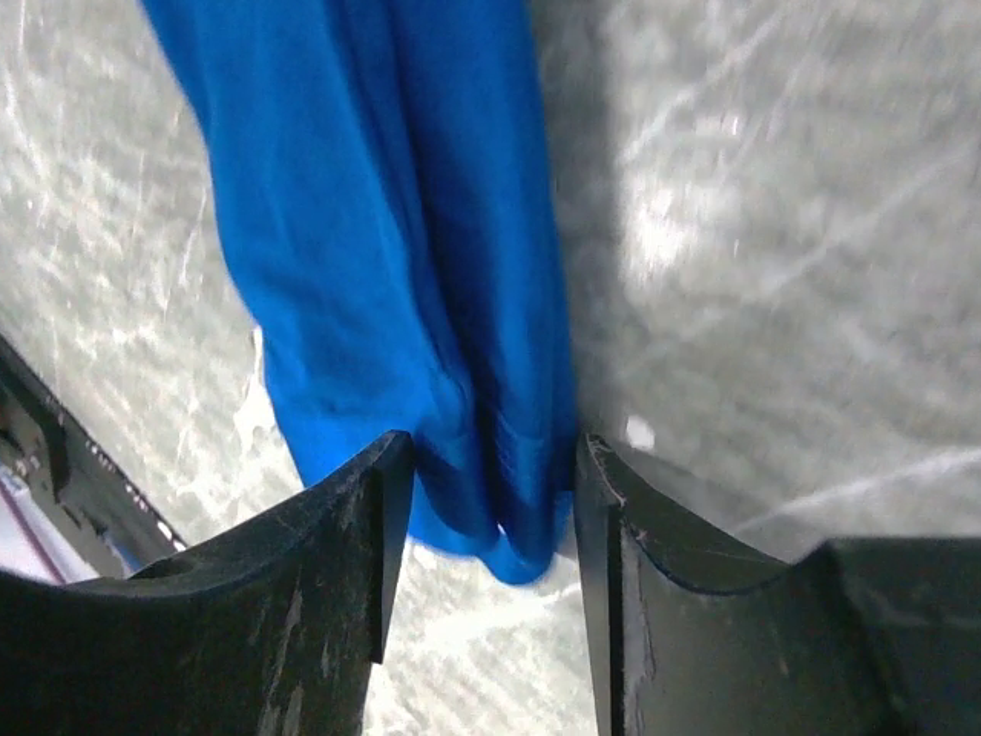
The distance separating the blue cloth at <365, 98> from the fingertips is 7.7 centimetres.
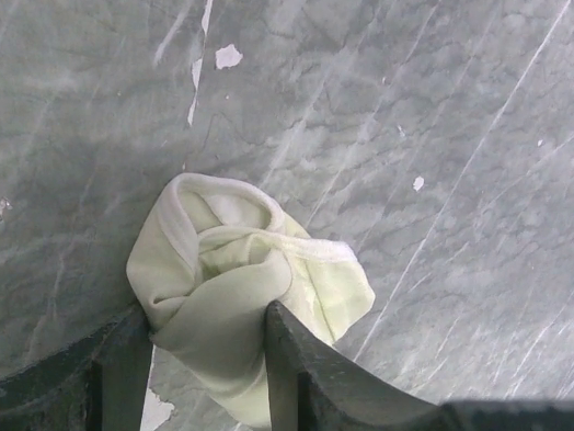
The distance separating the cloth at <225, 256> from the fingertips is 1.8 centimetres.
